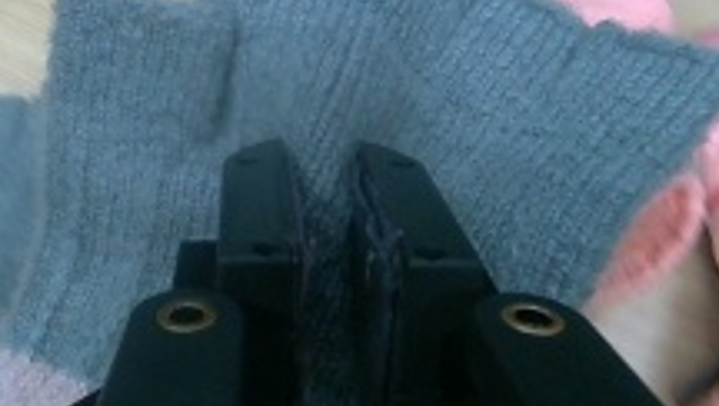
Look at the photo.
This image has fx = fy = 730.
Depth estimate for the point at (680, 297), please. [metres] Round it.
That's 0.27 m.

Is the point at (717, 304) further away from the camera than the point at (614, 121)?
yes

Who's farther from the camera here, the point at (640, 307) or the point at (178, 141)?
The point at (640, 307).

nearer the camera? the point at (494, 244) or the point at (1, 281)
The point at (494, 244) is closer to the camera.

